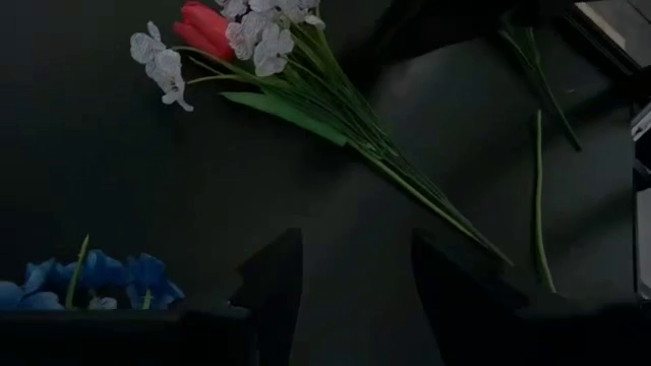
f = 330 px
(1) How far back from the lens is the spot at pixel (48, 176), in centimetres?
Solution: 18.4 centimetres or so.
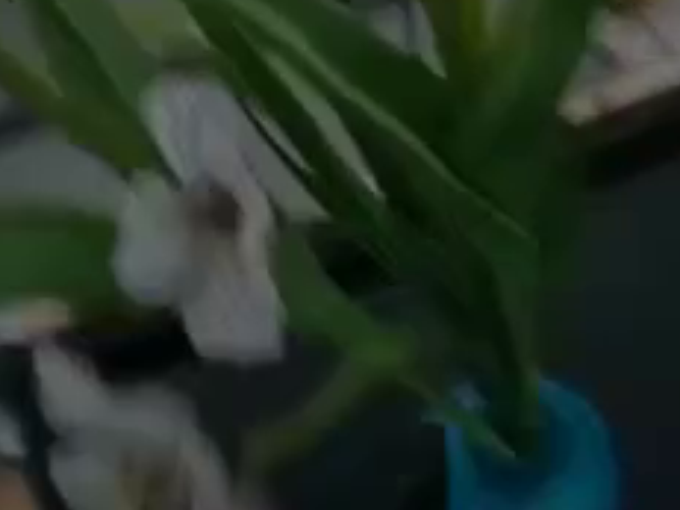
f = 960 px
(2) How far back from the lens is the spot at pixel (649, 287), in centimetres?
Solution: 39.5 centimetres or so.
